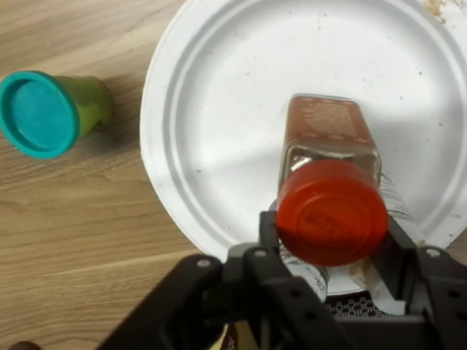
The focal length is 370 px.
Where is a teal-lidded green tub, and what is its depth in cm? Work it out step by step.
Location: (40, 114)
Endpoints: (48, 159), (56, 76)
Apparent span = √((56 - 48)² + (159 - 76)²) = 83 px
Real span ≈ 4.9 cm
Depth = focal length × real span / apparent span = 370 × 4.9 / 83 = 21.8 cm
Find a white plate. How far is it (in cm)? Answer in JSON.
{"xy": [236, 101], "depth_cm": 24.4}
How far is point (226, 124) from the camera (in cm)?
25.1
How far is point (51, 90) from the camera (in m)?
0.211
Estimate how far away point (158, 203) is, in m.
0.286
